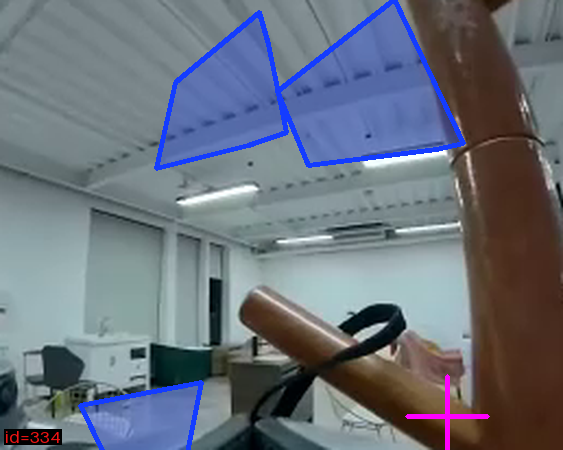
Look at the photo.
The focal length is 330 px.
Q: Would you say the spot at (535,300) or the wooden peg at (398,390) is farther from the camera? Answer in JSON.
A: {"value": "wooden peg at (398,390)"}
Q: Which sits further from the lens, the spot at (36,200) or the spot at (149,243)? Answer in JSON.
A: {"value": "spot at (149,243)"}
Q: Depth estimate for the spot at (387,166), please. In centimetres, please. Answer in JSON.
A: {"value_cm": 405}
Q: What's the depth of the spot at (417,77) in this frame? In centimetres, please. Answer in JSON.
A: {"value_cm": 224}
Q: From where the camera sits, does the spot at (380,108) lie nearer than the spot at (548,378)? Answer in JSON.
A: {"value": false}
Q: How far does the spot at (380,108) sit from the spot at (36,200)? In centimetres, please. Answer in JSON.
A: {"value_cm": 386}
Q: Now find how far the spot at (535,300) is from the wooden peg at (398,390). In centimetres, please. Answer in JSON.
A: {"value_cm": 5}
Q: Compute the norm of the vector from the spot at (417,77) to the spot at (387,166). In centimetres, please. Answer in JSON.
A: {"value_cm": 187}
